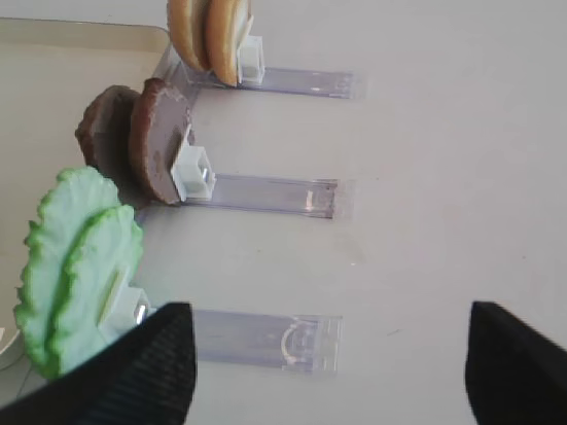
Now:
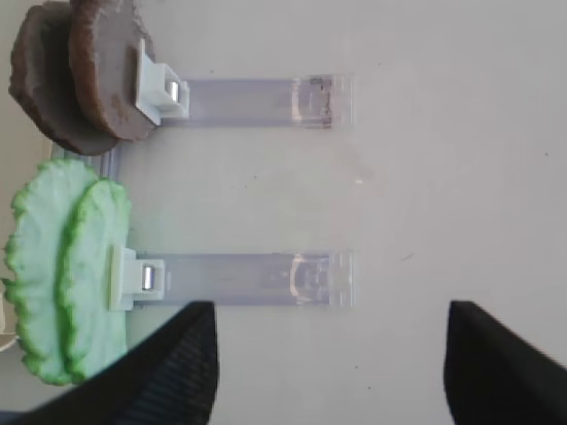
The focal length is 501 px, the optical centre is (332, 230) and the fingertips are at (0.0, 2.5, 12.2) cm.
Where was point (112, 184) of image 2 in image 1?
[134, 219]
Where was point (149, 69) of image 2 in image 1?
[188, 150]
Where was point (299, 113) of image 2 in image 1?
[310, 204]
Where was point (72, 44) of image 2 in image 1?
[137, 104]
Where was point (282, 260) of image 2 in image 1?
[273, 322]
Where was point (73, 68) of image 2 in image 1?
[132, 121]
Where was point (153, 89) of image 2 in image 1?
[188, 163]
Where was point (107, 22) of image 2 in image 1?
[167, 100]
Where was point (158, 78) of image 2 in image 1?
[194, 157]
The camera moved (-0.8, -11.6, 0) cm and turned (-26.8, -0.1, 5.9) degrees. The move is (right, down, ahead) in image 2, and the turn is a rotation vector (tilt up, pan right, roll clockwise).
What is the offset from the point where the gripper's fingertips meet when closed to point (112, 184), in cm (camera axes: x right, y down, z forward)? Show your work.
Same point in image 1: (134, 219)
Lens distortion: small
Without the rotation = (134, 219) rotated by (26.8, 0.1, -5.9) degrees = (98, -12)
Parallax in y = -12 - 184 = -196 px
Pixels from centre = -12 - 230 = -242 px
Depth = (focal length · move down - pixels from centre · move ahead) / parallax = (501 · (-11.6) - (-242) · 0) / (-196) = (-5811.6 - 0) / (-196) = -5811.6 / (-196) = 29.7 cm
Right of the camera = (x - centre x) · depth / focal length = (112 - 332) · 29.7 / 501 = -13.0 cm
Down from the camera = (y - centre y) · depth / focal length = (184 - 230) · 29.7 / 501 = -2.7 cm
Offset = (right, down, depth) - fingertips = (-13.0, -2.7, 29.7) - (0.0, 2.5, 12.2) = (-13.0, -5.2, 17.5) cm
Would the fingertips close on that exact spot? no
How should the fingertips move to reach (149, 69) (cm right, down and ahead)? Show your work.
Same point in image 1: (188, 150)
Lens distortion: small
Without the rotation = (188, 150) rotated by (26.8, 0.1, -5.9) degrees = (136, -111)
Parallax in y = -111 - 69 = -180 px
Pixels from centre = -111 - 230 = -341 px
Depth = (focal length · move down - pixels from centre · move ahead) / parallax = (501 · (-11.6) - (-341) · 0) / (-180) = (-5811.6 - 0) / (-180) = -5811.6 / (-180) = 32.3 cm
Right of the camera = (x - centre x) · depth / focal length = (149 - 332) · 32.3 / 501 = -11.8 cm
Down from the camera = (y - centre y) · depth / focal length = (69 - 230) · 32.3 / 501 = -10.4 cm
Offset = (right, down, depth) - fingertips = (-11.8, -10.4, 32.3) - (0.0, 2.5, 12.2) = (-11.8, -12.9, 20.1) cm
Would the fingertips close on that exact spot? no
